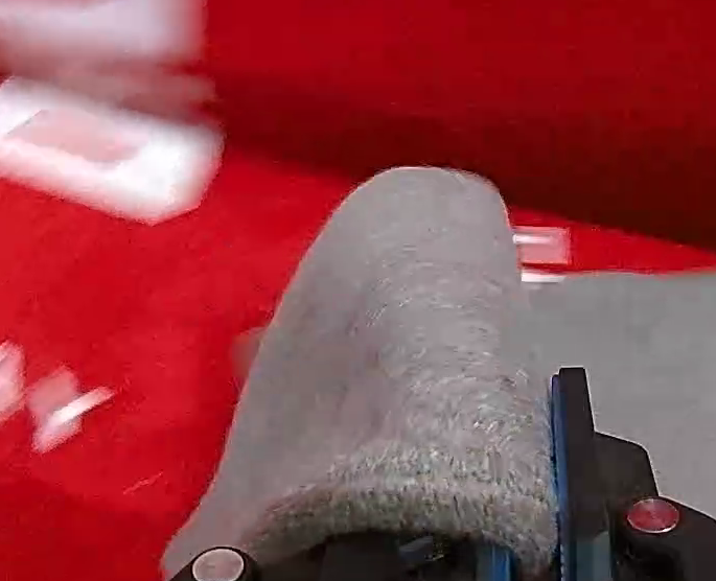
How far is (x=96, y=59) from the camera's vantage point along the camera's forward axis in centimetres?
34.7

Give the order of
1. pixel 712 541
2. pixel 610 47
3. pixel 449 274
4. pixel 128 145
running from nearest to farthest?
pixel 712 541 < pixel 449 274 < pixel 610 47 < pixel 128 145

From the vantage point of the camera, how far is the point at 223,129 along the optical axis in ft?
1.175

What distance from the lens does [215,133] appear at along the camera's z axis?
0.362 m

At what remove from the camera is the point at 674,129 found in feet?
0.921

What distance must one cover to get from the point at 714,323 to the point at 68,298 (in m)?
0.315

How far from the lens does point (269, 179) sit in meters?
0.352

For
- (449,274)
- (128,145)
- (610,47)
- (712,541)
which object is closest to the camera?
(712,541)

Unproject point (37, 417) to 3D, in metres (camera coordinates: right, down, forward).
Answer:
(-0.149, 0.059, 0.265)

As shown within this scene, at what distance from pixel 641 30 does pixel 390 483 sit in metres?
0.254

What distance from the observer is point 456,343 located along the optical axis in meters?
0.113

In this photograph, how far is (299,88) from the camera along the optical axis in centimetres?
32.1

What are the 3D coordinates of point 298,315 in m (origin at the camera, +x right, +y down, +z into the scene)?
(-0.014, 0.006, 0.146)

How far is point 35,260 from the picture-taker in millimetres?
304

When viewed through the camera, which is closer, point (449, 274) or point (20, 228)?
point (449, 274)

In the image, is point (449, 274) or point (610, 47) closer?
point (449, 274)

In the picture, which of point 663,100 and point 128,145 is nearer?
point 663,100

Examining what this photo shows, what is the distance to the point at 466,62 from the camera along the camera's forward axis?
0.948ft

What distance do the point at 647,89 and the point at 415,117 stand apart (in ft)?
0.379

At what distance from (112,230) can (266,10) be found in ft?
0.448

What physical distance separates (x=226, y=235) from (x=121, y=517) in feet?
0.496

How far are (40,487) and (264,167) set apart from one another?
20.7 cm

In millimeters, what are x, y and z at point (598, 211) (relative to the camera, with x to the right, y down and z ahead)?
(130, -42, 331)
